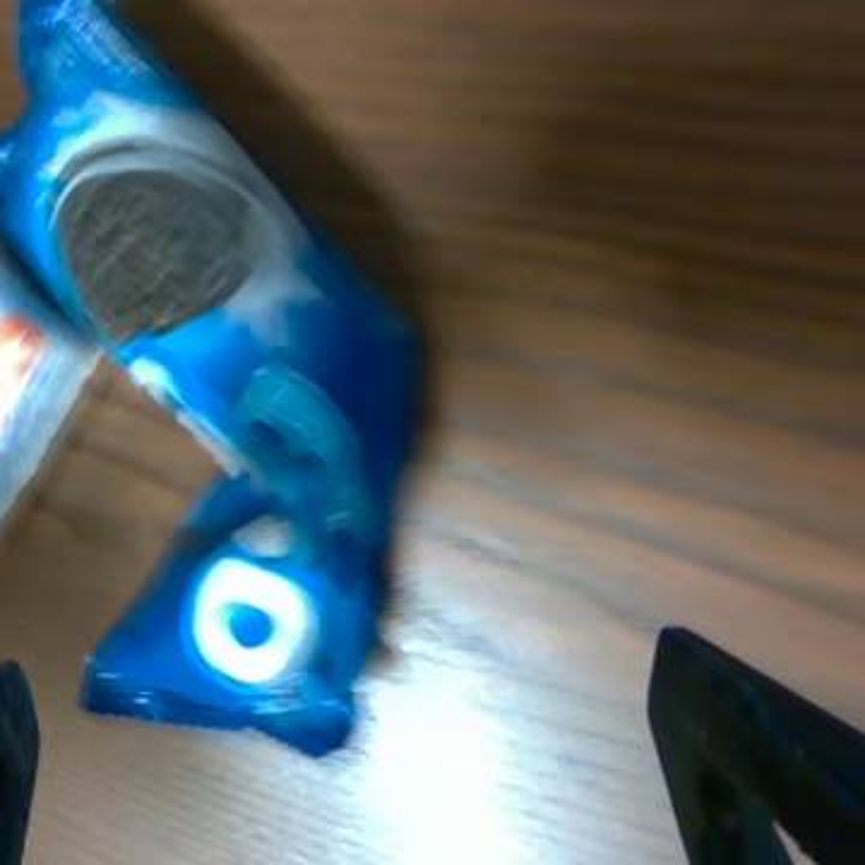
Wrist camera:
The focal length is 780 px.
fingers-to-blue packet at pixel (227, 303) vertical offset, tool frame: Up: 3.5 centimeters.
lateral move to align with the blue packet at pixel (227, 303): Left: 1.6 centimeters.
